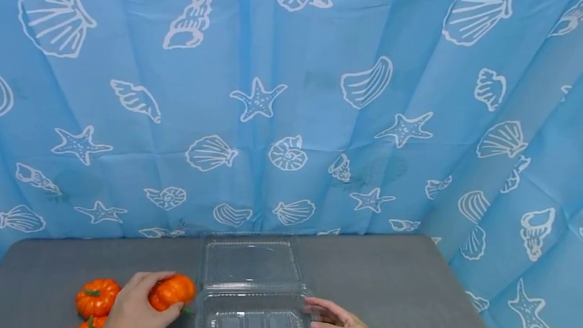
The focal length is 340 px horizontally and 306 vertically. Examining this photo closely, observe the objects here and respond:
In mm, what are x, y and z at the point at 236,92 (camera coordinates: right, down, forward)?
(-91, -131, 560)

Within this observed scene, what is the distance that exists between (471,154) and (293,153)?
1.346ft

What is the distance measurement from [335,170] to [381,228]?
26.8cm

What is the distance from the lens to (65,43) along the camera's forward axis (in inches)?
17.52

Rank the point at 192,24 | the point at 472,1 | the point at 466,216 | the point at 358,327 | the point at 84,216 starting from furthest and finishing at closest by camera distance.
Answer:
the point at 466,216
the point at 84,216
the point at 358,327
the point at 472,1
the point at 192,24

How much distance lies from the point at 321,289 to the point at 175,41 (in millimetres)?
588

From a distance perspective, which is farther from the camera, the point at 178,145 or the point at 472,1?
the point at 178,145

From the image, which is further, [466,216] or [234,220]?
[466,216]

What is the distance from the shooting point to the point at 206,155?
25.38 inches

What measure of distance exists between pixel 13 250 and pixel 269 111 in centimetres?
71.7

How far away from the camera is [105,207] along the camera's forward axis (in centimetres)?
69.2

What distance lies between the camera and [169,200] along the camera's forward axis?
70.7cm

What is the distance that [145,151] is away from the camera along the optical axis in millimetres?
612

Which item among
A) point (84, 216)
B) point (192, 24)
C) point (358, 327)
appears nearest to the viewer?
point (192, 24)

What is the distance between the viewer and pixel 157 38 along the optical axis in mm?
471

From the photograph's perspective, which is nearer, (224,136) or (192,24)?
(192,24)

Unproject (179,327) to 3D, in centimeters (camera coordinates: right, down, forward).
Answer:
(-22.1, 36.0, 64.9)

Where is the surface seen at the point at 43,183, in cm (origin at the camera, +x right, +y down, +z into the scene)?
(-49.8, 4.4, 63.0)

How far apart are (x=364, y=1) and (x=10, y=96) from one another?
55.5 centimetres

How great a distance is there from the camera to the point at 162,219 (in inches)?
29.57

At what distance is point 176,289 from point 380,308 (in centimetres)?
41.3

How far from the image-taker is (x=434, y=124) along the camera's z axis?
671mm

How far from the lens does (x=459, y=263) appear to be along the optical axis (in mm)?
797
